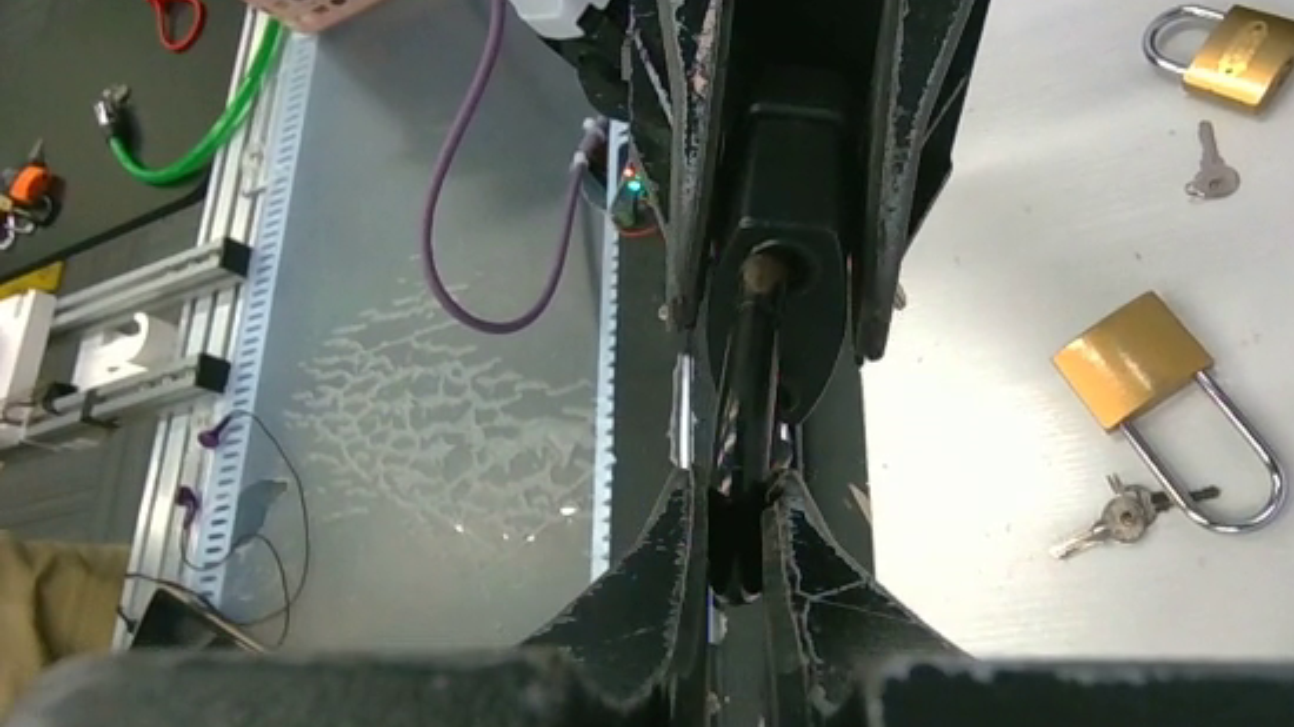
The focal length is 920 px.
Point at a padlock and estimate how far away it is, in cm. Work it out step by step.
Pixel: (1137, 356)
Endpoints: (1102, 321), (1259, 527)
Size in pixels = sqrt((1259 - 1102)^2 + (527 - 321)^2) = 259 px
Real size ≈ 11.3 cm
Depth = focal length * real size / size in pixels = 920 * 11.3 / 259 = 40.1 cm
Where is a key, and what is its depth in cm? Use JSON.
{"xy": [1215, 179], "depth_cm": 44.6}
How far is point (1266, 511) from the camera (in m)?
0.390
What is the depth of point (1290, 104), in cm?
44.2
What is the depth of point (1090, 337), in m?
0.435
